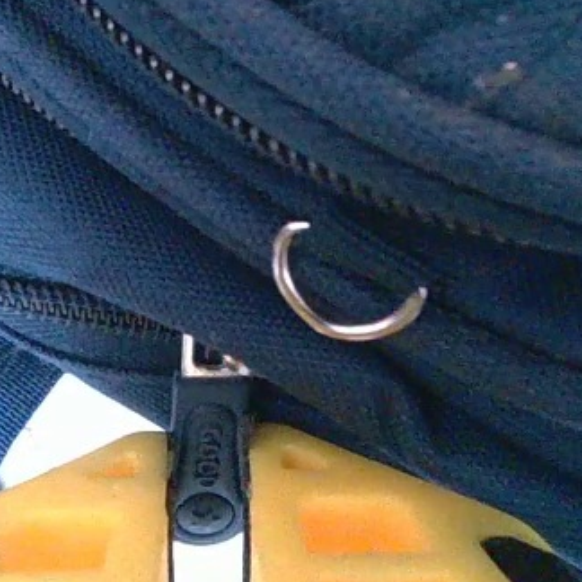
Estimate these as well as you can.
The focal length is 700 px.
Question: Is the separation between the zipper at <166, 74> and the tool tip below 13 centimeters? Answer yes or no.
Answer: Yes.

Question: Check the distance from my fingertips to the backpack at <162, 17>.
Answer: 6.1 centimeters.

